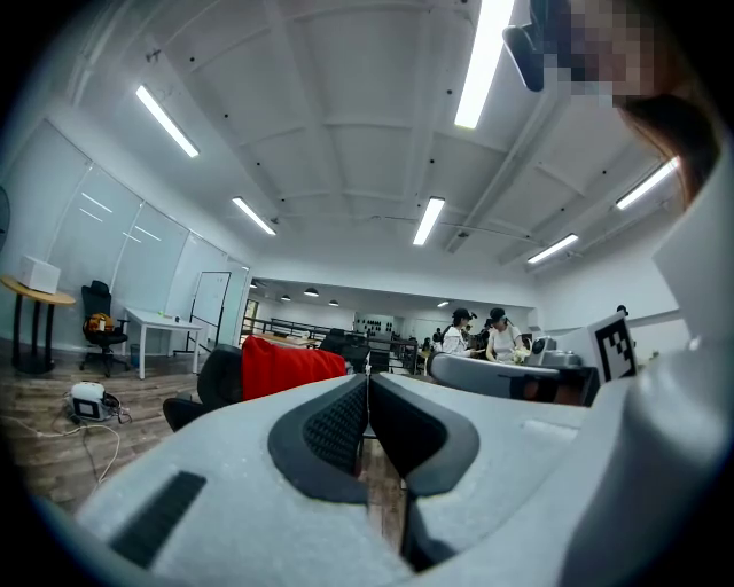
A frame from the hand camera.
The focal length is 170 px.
**Estimate the extra distance from the camera to pixel (256, 252) compared with pixel (281, 212). (Unit: m) Tell me briefly.**
Close to 0.69 m.

**Distance between pixel (414, 221) and pixel (513, 261) please
(Unit: m) Tell me briefly.**
About 3.21 m apart.

**How much extra depth does pixel (365, 221) have over pixel (414, 221), in m? Tell me briefly.**
The gap is 1.28 m.

**What distance is pixel (507, 266) from the camera at, in m? Tell me briefly.**
Roughly 4.24 m from the viewpoint.

**Quick check: how far is pixel (381, 263) from pixel (507, 266), in m? Tell me briefly.**
About 3.75 m, straight-line.

**Distance of pixel (381, 263) from the lens, in m? Tell me briefly.**
4.46 m from the camera.

